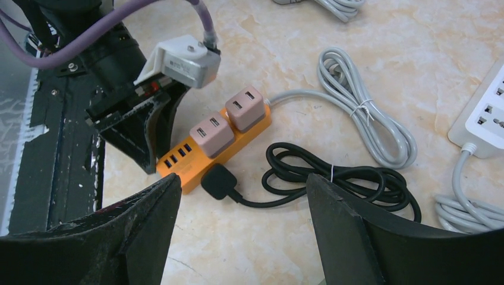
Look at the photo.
1. If we want the white power strip located at (478, 126) and the plug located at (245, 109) less likely to touch, which way should the white power strip located at (478, 126) be nudged sideways in the picture, right or left?
A) left B) right
B
2. From the camera's perspective, is 'to the left of the plug' a wrong description of where the white power strip located at (478, 126) is?
A) no B) yes
B
3. Counting everything to the gripper's right as seen by the camera, is the orange power strip located at (186, 162) one of the things counted?
A) yes B) no
B
4. Seen from the wrist camera, if the arm fetches the orange power strip located at (186, 162) and brings it back to the gripper's starting point, is the trip back a move to the left?
A) yes B) no
B
